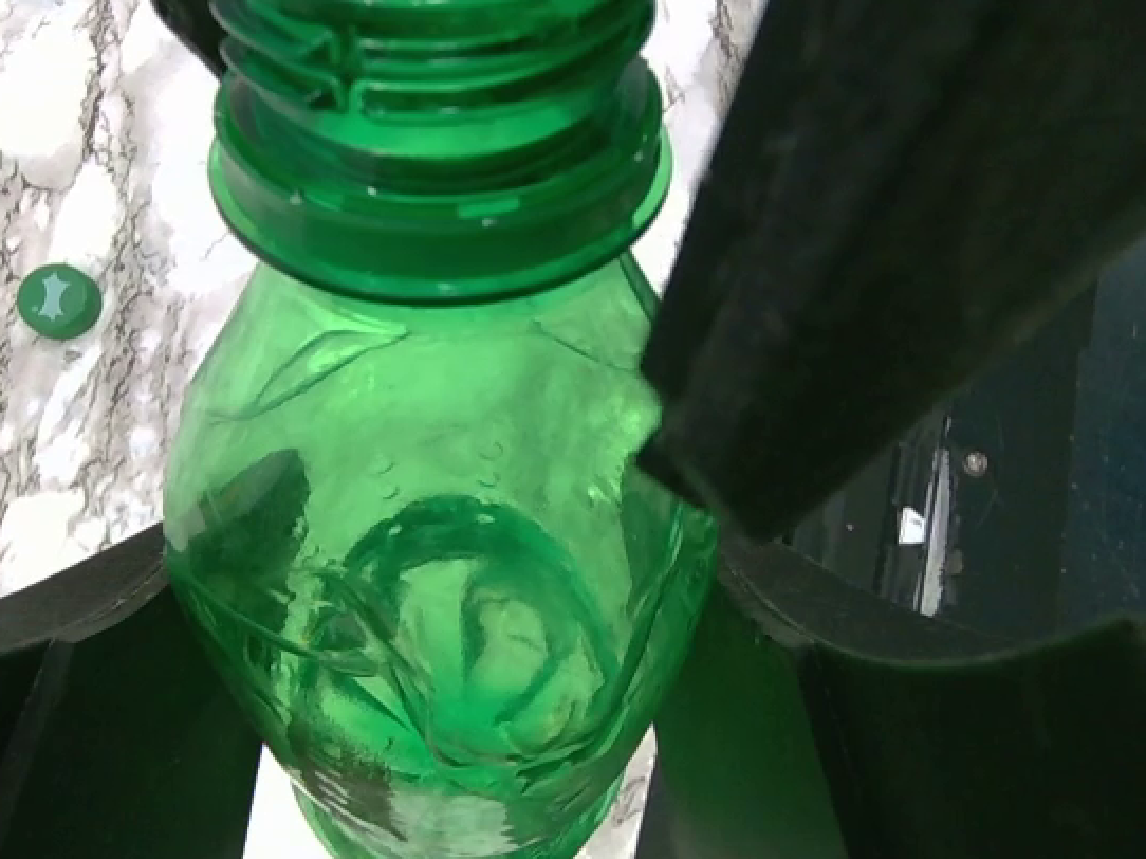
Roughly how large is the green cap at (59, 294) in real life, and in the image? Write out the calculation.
Actual span ≈ 3.0 cm
Edges: (59, 265), (59, 339)
Apparent span = 339 - 265 = 74 px
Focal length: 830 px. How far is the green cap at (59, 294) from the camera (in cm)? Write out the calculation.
Depth = focal length · actual span / apparent span = 830 · 3.0 / 74 = 33.6 cm
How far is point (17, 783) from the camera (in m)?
0.06
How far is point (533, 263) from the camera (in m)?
0.07
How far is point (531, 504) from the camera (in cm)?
7.3
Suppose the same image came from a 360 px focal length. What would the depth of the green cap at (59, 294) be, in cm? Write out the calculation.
Depth = focal length · actual span / apparent span = 360 · 3.0 / 74 = 14.6 cm
